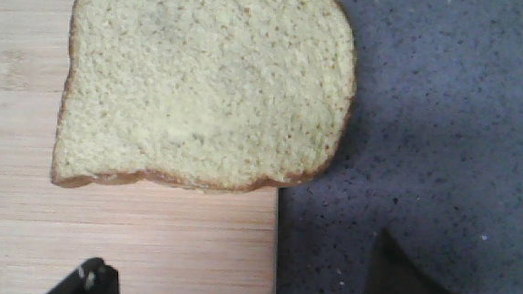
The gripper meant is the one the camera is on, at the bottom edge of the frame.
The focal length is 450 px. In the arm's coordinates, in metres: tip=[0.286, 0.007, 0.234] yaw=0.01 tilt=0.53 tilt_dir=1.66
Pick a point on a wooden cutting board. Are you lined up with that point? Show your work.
Wooden cutting board: at (186, 249)
Where the gripper would land: (251, 265)
Gap right in the picture ≈ -0.032 m
Gap up in the picture ≈ 0.007 m
Picture right, in the arm's axes = (cos(yaw), sin(yaw)) = (cos(0.01), sin(0.01)) = (1.000, 0.010)
Picture up, in the arm's axes = (-sin(yaw), cos(yaw)) = (-0.010, 1.000)
Move = gap right · picture right + gap up · picture up = -0.032 · (1.000, 0.010) + 0.007 · (-0.010, 1.000) = (-0.032, 0.007) m
Goal = tip + move = (0.286, 0.007) + (-0.032, 0.007) = (0.254, 0.014) m
Length of the move = √((-0.032)² + 0.007²) = 0.033 m
Lined up (within 0.02 m)? 0.033 ≥ 0.02, so no
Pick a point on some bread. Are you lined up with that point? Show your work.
Bread: at (211, 80)
Where the gripper would land: (251, 265)
Gap right in the picture ≈ -0.017 m
Gap up in the picture ≈ 0.089 m
Picture right, in the arm's axes = (cos(yaw), sin(yaw)) = (cos(0.01), sin(0.01)) = (1.000, 0.010)
Picture up, in the arm's axes = (-sin(yaw), cos(yaw)) = (-0.010, 1.000)
Move = gap right · picture right + gap up · picture up = -0.017 · (1.000, 0.010) + 0.089 · (-0.010, 1.000) = (-0.018, 0.089) m
Goal = tip + move = (0.286, 0.007) + (-0.018, 0.089) = (0.268, 0.096) m
Length of the move = √((-0.018)² + 0.089²) = 0.091 m
Lined up (within 0.02 m)? 0.091 ≥ 0.02, so no
